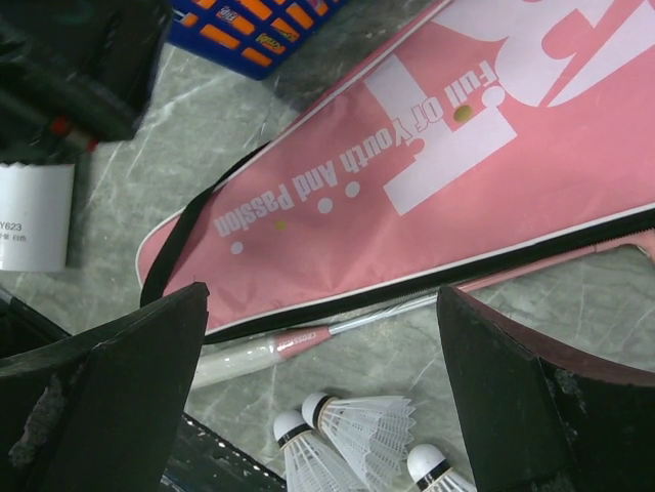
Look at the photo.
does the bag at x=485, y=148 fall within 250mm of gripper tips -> yes
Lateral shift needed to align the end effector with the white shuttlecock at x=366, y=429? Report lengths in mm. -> 25mm to the right
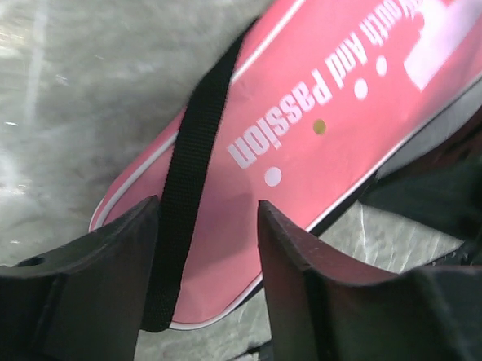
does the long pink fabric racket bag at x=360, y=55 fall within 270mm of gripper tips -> yes
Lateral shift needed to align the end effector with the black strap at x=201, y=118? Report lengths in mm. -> 4mm to the left
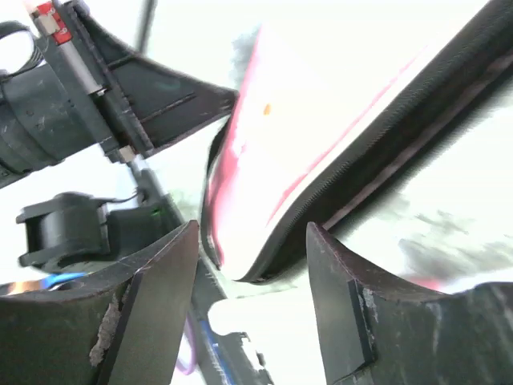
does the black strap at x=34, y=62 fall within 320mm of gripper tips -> yes
